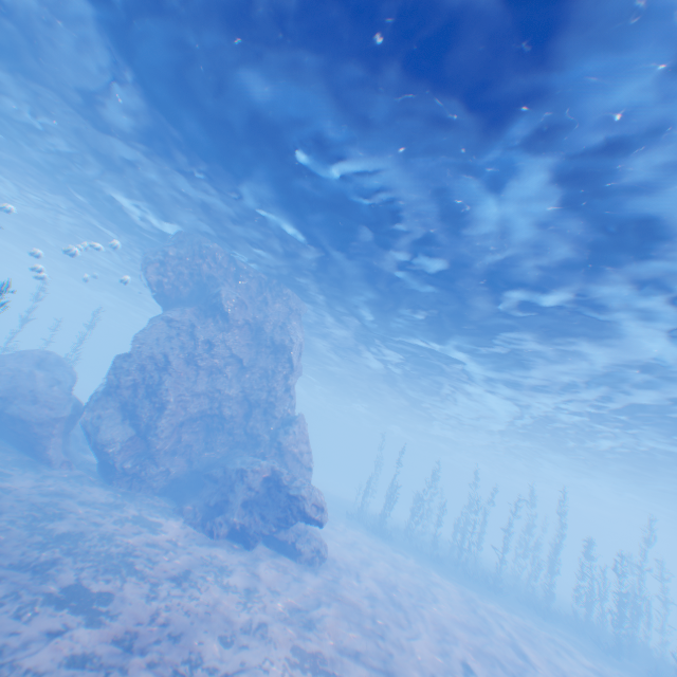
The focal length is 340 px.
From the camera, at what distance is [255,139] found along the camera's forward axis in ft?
36.2

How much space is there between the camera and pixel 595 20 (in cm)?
577

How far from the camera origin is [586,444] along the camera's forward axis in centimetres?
2803

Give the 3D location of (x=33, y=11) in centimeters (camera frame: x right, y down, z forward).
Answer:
(-880, -944, 976)

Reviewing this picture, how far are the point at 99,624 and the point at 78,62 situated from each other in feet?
51.0

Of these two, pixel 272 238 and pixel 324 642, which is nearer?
pixel 324 642

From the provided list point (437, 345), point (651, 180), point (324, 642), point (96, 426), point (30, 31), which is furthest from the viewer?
point (437, 345)

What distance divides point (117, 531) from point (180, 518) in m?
3.36

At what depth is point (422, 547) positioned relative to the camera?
3011cm

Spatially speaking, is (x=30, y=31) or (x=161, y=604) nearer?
(x=161, y=604)

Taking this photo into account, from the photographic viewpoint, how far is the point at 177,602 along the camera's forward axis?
8.29 metres

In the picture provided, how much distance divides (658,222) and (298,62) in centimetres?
984

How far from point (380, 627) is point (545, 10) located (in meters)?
16.4

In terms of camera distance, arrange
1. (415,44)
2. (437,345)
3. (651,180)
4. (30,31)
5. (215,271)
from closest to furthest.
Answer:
(415,44) < (651,180) < (30,31) < (215,271) < (437,345)

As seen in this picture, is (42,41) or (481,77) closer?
(481,77)

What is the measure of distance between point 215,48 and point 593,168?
9866 millimetres

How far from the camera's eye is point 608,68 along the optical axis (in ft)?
20.5

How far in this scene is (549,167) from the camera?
8328mm

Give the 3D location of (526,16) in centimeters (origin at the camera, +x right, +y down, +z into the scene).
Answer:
(335, -575, 604)

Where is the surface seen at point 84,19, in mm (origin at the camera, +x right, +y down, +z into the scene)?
(-7058, -8848, 9391)

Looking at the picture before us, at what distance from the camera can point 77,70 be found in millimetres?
11203

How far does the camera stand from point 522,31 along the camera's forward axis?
6.24m

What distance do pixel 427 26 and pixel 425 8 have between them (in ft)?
0.94
